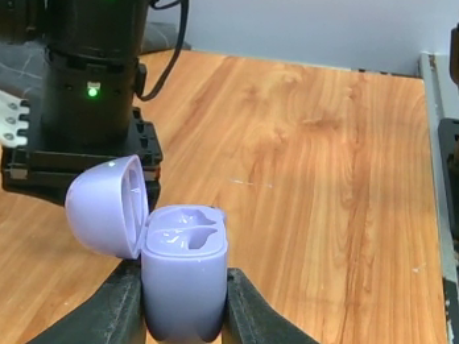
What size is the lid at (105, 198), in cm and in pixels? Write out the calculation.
Actual size ≈ 2.2 cm
Opposite edges: (100, 164), (114, 254)
Size in the image = √((114 - 100)² + (254 - 164)²) = 91 px
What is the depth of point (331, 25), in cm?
74.4
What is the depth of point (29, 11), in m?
0.262
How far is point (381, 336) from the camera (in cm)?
34.3
